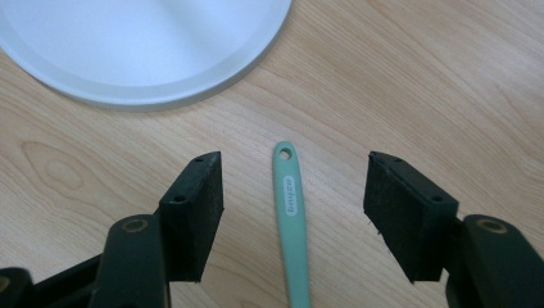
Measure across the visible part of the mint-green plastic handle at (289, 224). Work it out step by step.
Actual size ≈ 1.6 cm
Edges: (278, 226), (305, 223)
Apparent size = √((305 - 278)² + (226 - 223)²) = 27 px
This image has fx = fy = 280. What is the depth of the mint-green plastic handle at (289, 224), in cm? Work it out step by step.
Depth = focal length · actual size / apparent size = 280 · 1.6 / 27 = 16.6 cm
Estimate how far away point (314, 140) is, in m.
0.186
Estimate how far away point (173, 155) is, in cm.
17.6
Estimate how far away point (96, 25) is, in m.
0.175
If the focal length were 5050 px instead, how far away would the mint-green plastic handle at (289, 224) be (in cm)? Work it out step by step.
Depth = focal length · actual size / apparent size = 5050 · 1.6 / 27 = 299.3 cm
